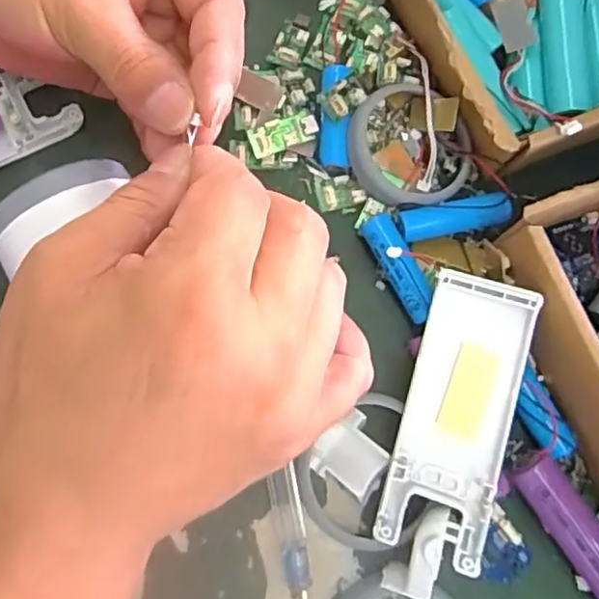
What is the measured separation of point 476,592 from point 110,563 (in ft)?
0.504

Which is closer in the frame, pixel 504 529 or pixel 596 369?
pixel 596 369

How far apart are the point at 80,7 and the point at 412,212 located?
0.159 metres

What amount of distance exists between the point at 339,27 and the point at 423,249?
12.0cm

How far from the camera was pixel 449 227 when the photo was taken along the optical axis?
0.288m

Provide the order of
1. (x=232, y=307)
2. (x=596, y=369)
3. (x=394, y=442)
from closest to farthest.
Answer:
(x=232, y=307) < (x=596, y=369) < (x=394, y=442)

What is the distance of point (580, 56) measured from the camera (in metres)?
0.303

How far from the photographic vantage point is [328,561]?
10.78 inches

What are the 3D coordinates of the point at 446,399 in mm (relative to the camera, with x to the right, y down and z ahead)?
(57, 37, 274)

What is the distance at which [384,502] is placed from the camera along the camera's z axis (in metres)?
0.266

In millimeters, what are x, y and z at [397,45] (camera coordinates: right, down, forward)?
(46, -122, 299)

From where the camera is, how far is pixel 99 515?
179 millimetres

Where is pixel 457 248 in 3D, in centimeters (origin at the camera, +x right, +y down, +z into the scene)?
(6.8, -2.5, 29.2)

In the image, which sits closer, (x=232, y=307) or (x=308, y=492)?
(x=232, y=307)

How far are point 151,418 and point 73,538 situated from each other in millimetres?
42

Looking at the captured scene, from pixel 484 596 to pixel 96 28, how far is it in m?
0.258

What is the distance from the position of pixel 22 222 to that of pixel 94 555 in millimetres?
115

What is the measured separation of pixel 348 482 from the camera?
0.883 feet

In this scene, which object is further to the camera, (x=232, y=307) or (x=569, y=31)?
(x=569, y=31)

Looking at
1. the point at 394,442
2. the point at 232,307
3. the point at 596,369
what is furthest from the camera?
the point at 394,442

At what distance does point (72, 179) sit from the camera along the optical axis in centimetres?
22.9

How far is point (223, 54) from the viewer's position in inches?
8.23

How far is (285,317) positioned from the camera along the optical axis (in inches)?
7.03
